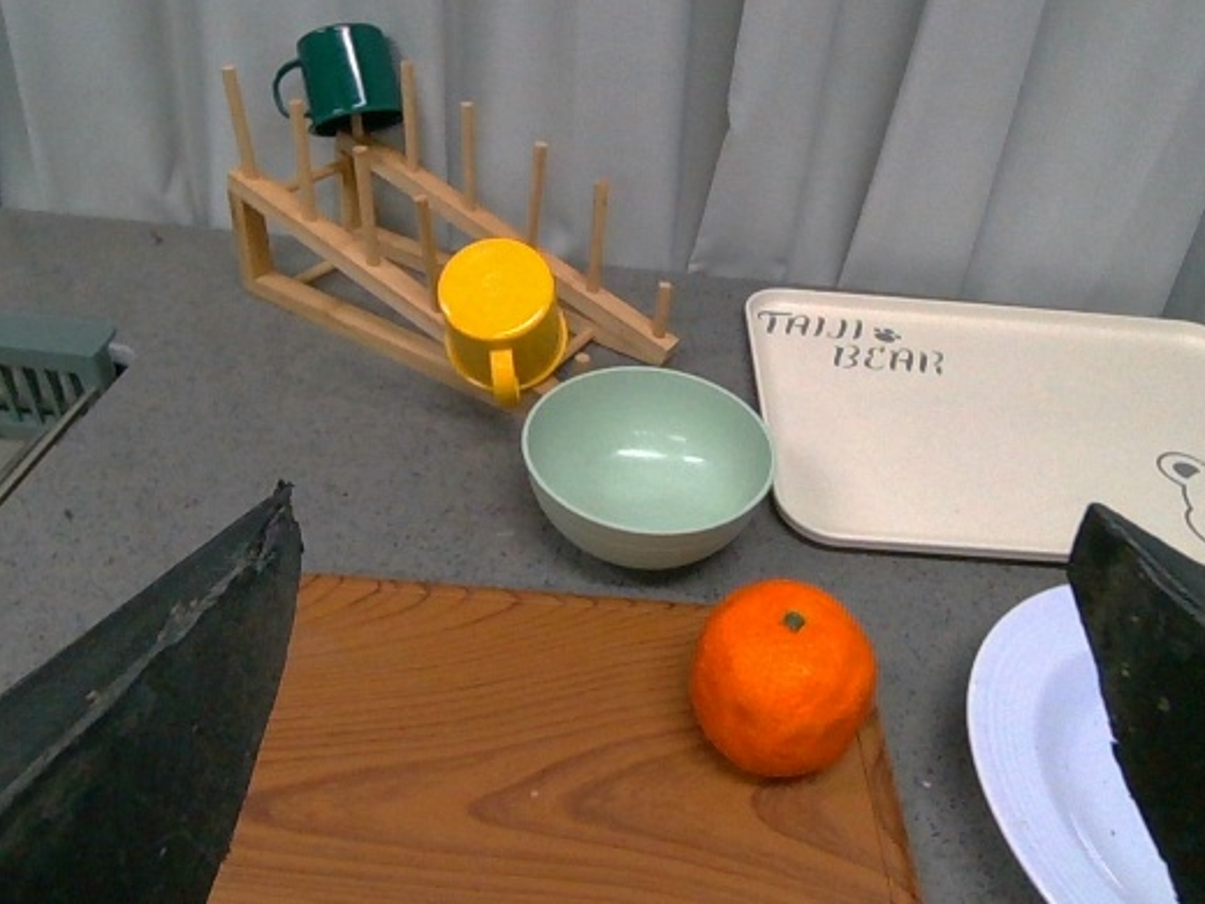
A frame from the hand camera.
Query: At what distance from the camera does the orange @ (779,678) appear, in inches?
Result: about 14.1 inches
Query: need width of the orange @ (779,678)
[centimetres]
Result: about 7.5 centimetres
